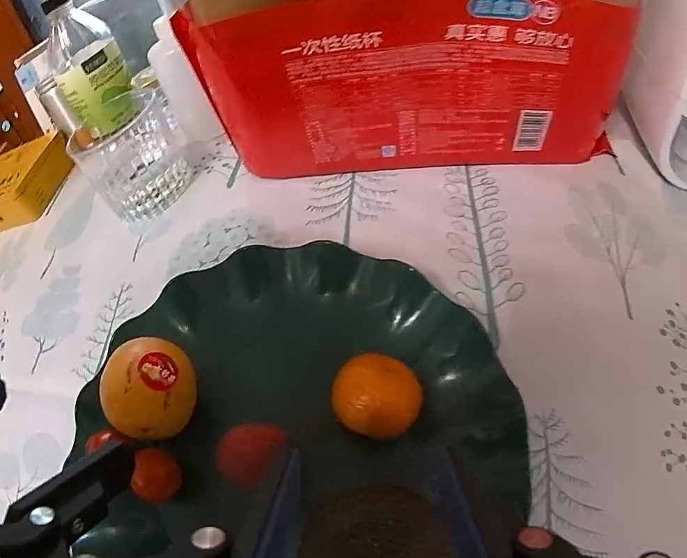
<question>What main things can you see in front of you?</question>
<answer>A dark green scalloped plate, orange and red fruit, a red package, a clear glass, a bottle with a green label, a yellow box and a patterned tablecloth</answer>
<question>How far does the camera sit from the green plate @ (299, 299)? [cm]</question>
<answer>23 centimetres</answer>
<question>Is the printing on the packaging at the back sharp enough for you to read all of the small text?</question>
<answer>No, the small text is too blurry</answer>
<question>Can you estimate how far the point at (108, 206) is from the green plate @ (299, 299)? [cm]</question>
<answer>24 centimetres</answer>
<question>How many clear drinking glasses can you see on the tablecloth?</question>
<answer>One</answer>
